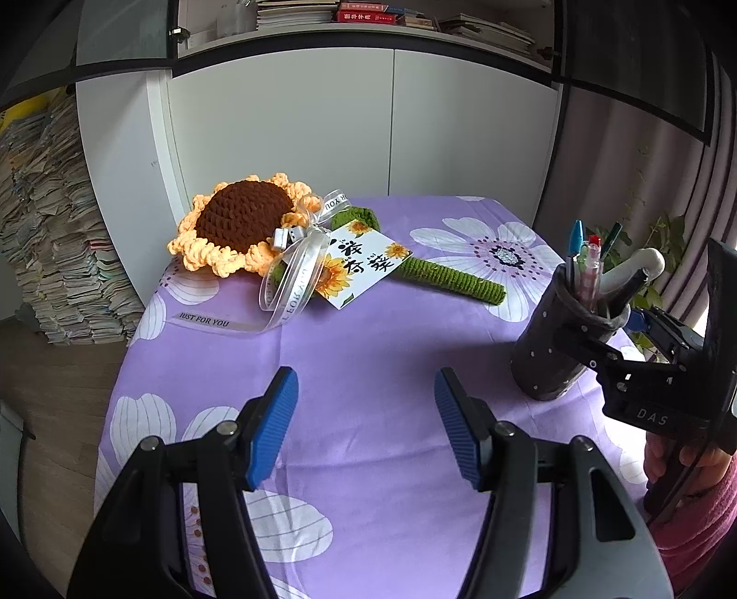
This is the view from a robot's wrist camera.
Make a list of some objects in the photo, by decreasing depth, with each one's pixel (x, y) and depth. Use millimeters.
crocheted sunflower: [228, 230]; 287 mm
blue pen: [576, 241]; 162 mm

